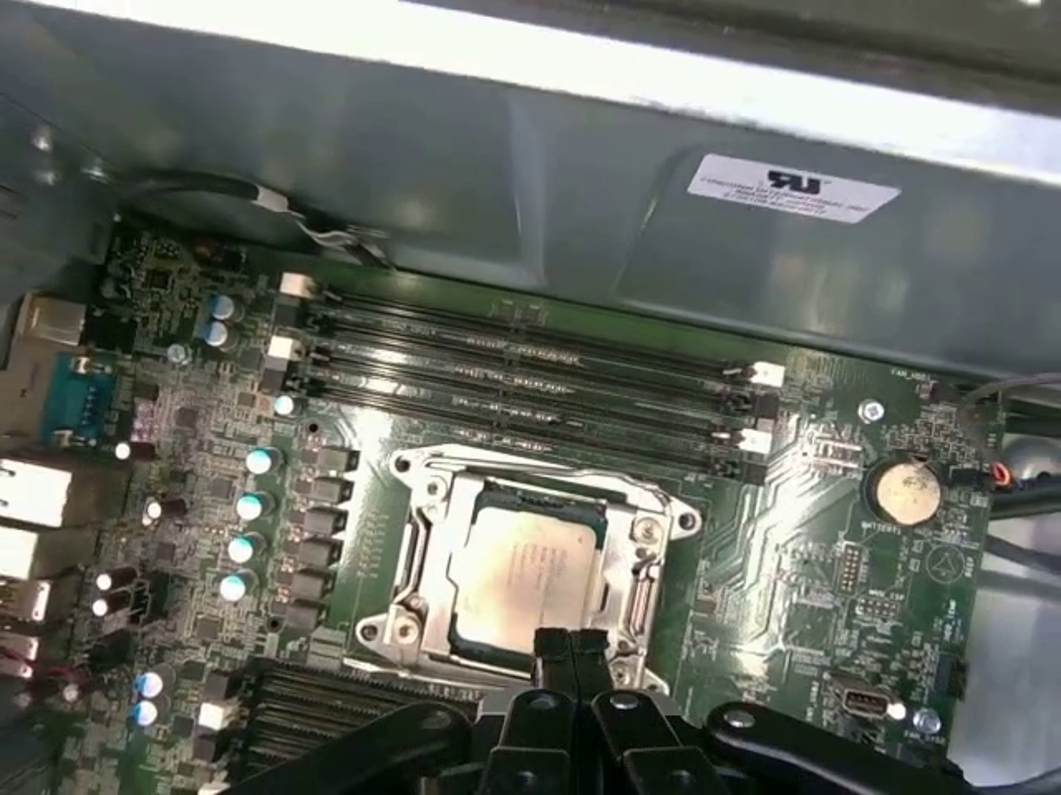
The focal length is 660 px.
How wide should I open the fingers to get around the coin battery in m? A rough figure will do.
0.02 m.
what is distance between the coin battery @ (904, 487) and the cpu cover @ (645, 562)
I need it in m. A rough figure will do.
0.08 m.
